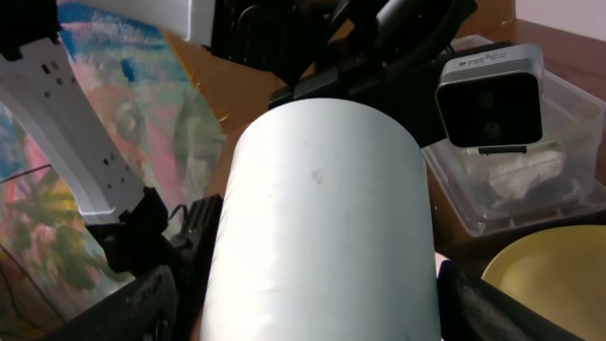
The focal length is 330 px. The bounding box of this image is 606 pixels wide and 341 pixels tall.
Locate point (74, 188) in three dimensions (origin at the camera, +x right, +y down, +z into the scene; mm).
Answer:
(-251, 19, 354)

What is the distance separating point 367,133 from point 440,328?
0.056 metres

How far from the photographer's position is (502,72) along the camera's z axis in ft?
0.470

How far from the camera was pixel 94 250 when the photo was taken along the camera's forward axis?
1.347 meters

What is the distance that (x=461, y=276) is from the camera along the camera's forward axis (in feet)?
0.272

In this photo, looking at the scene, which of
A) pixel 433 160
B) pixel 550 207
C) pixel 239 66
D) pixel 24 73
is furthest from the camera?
pixel 239 66

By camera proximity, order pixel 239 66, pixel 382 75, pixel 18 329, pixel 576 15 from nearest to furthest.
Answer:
1. pixel 382 75
2. pixel 576 15
3. pixel 239 66
4. pixel 18 329

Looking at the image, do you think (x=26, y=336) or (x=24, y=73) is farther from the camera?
(x=26, y=336)

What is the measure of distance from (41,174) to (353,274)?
146.9 cm

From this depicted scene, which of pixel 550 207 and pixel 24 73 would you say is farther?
pixel 550 207

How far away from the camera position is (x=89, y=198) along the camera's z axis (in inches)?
14.23

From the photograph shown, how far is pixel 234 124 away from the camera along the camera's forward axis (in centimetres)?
103.1

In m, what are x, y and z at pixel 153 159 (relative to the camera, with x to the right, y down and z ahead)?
(-0.496, -0.035, 1.081)

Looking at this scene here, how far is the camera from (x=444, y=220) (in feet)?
1.296

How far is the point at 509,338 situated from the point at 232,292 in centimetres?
5.9

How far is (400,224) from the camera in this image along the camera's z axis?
87mm

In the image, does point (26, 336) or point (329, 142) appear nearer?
point (329, 142)

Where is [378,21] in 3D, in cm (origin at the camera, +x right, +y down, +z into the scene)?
(4.9, -9.6, 21.2)

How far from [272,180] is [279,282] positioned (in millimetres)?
28

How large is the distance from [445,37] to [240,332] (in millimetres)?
194

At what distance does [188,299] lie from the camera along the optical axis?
45.4 centimetres

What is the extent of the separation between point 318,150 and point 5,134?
1.444 meters

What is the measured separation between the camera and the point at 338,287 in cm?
7.3
